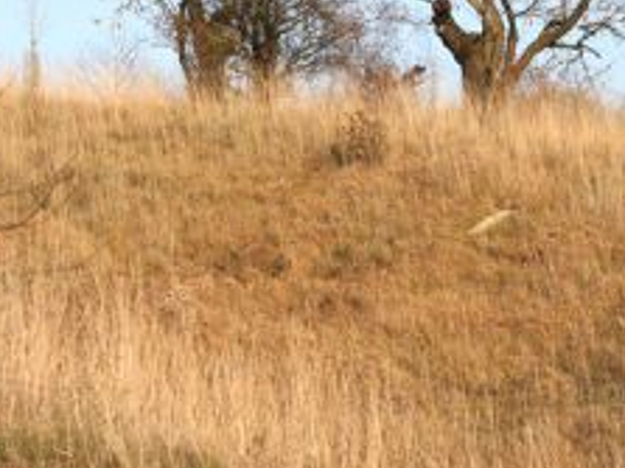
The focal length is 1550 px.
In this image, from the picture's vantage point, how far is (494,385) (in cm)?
1256

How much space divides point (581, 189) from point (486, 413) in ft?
15.7

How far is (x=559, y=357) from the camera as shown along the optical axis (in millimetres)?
13038

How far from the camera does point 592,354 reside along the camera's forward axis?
1300 centimetres

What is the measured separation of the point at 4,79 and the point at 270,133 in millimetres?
5582

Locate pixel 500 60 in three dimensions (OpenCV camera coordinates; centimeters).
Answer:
(274, -254, 2275)

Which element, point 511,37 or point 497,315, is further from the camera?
point 511,37

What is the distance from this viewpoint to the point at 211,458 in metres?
7.38

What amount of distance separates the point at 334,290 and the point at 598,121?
220 inches

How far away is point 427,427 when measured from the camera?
1098 cm

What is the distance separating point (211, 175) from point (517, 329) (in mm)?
4977

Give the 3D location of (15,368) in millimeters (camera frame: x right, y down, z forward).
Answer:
(-1618, 733, 8429)

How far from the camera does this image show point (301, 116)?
18754mm

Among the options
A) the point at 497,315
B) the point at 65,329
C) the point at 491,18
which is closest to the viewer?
the point at 65,329

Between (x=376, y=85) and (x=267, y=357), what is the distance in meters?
7.56

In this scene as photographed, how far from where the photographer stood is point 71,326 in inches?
435

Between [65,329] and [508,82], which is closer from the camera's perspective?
[65,329]

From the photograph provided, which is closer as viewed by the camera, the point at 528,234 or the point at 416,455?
the point at 416,455

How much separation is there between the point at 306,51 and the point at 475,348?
1562cm

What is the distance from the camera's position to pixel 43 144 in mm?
18588

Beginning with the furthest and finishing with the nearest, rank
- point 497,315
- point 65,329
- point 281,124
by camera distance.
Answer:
point 281,124, point 497,315, point 65,329

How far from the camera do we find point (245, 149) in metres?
18.1

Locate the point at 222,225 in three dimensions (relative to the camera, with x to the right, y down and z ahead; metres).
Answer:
(-0.93, -0.09, 16.02)
